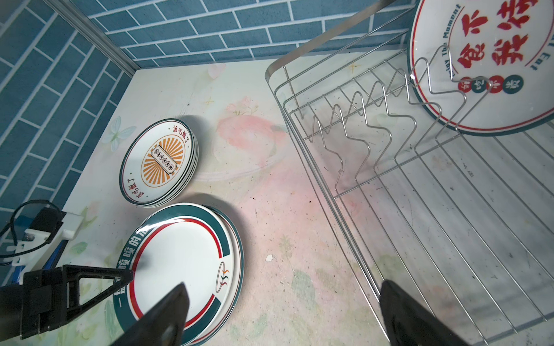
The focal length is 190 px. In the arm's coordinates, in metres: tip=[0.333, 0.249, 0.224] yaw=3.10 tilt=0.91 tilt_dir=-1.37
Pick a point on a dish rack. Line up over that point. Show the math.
Dish rack: at (420, 210)
Going straight down, the gripper lands at: (322, 278)
Gap right in the image ≈ 0.144 m
Gap up in the image ≈ 0.083 m
Image right, in the arm's axes = (cos(yaw), sin(yaw)) = (cos(3.10), sin(3.10)) = (-0.999, 0.042)
Image up, in the arm's axes = (-sin(yaw), cos(yaw)) = (-0.042, -0.999)
Move = gap right × image right + gap up × image up = 0.144 × (-0.999, 0.042) + 0.083 × (-0.042, -0.999) = (-0.147, -0.077) m
Target = tip + move = (0.333, 0.249) + (-0.147, -0.077) = (0.186, 0.172) m
Distance to move = √((-0.147)² + (-0.077)²) = 0.166 m
Lined up already (within 0.02 m)? 0.166 ≥ 0.02, so no
